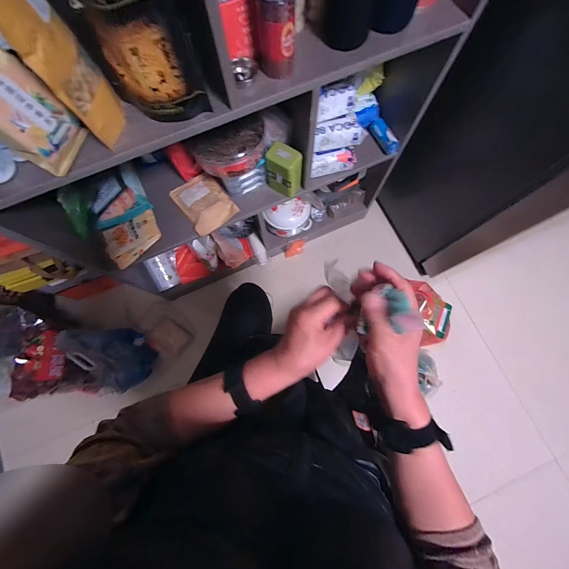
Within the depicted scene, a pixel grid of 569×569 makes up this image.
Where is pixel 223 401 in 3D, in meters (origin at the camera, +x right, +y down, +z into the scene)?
(-0.077, 0.148, 0.326)

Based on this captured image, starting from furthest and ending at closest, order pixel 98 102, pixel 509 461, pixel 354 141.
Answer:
pixel 509 461, pixel 354 141, pixel 98 102

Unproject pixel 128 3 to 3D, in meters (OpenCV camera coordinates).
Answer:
(-0.175, -0.316, 0.289)

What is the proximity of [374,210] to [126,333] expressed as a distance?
1.182 m

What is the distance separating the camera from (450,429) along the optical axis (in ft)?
3.913

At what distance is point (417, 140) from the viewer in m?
0.965

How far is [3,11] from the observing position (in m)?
0.261

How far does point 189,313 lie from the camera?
1.104 m

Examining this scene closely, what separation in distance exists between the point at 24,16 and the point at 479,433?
1.684m

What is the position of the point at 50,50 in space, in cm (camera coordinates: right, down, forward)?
(-28.0, -28.1, 30.9)

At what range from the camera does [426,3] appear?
18.52 inches

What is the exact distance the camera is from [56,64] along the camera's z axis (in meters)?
0.318

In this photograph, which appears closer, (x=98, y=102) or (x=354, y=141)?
(x=98, y=102)

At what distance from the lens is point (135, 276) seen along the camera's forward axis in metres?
0.863

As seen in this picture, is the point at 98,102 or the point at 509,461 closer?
the point at 98,102

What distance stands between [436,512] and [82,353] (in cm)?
97.0

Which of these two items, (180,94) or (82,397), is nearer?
(180,94)

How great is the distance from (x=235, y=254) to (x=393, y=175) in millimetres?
732

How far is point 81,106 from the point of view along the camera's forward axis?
14.24 inches

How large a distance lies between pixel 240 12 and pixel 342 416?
62.4cm

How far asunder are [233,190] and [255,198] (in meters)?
0.075

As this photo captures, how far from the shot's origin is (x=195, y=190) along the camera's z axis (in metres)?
0.764

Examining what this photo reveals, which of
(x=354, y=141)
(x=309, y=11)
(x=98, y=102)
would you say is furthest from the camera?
(x=354, y=141)
